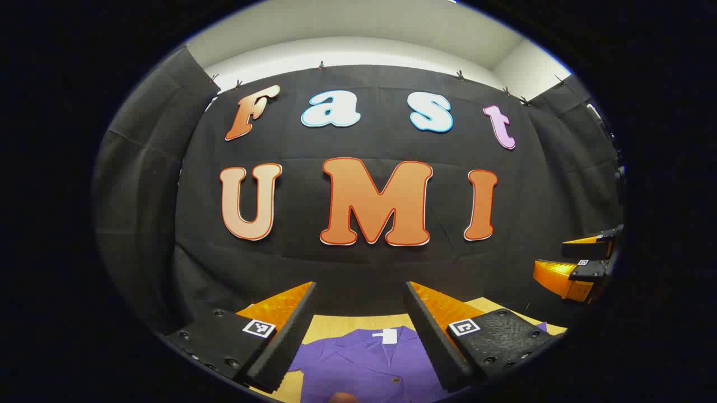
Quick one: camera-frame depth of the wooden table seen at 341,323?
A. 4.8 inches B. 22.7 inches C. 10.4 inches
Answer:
B. 22.7 inches
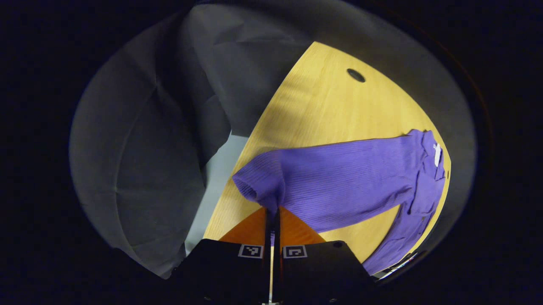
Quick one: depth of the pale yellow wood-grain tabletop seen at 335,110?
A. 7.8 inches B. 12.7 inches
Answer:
A. 7.8 inches
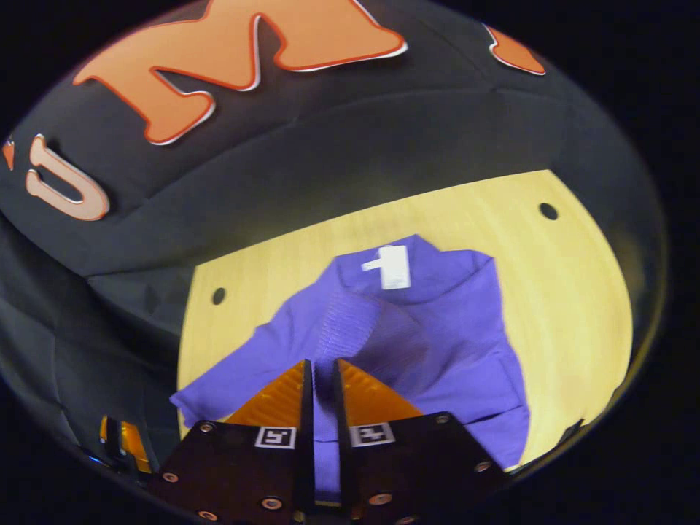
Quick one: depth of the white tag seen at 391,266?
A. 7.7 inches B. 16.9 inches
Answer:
B. 16.9 inches
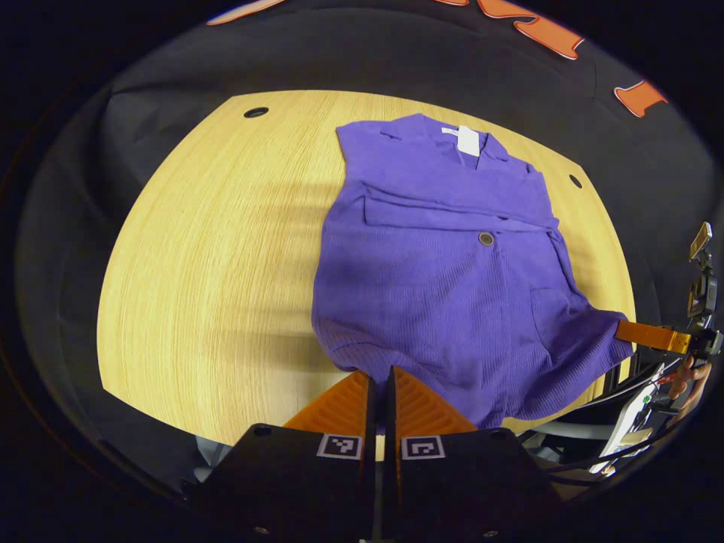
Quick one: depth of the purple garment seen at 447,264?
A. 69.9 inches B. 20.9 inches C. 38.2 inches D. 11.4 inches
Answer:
D. 11.4 inches
